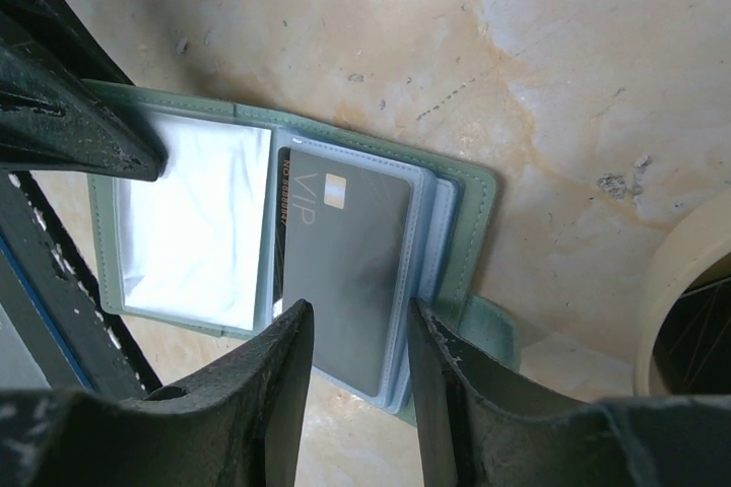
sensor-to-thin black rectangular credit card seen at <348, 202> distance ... 0.15m.
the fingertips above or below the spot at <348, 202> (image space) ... Below.
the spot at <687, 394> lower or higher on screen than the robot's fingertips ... Lower.
